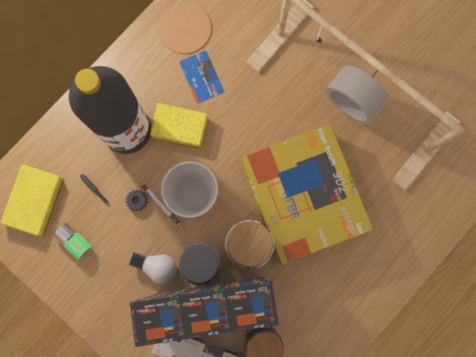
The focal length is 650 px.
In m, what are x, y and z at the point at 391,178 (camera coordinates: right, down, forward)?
(0.271, -0.001, 1.142)

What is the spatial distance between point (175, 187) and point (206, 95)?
0.589 ft

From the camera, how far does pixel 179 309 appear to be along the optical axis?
0.811 m

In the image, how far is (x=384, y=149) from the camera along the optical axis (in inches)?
45.25

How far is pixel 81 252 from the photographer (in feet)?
3.580

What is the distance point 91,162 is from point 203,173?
213mm

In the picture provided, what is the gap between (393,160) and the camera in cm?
114.7

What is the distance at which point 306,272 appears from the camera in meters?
1.120

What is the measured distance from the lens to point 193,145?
3.698ft

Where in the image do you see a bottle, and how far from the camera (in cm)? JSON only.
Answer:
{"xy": [109, 108], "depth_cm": 89.7}

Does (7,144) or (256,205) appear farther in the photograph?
(7,144)

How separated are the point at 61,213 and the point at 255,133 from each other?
1.212 feet

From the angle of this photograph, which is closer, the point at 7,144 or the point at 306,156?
the point at 306,156

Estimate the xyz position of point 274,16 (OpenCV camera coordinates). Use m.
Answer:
(0.067, -0.296, 1.183)

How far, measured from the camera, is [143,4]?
1.775m

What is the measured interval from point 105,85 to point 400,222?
22.36 inches

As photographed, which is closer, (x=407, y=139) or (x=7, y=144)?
(x=407, y=139)

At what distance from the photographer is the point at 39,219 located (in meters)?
1.101
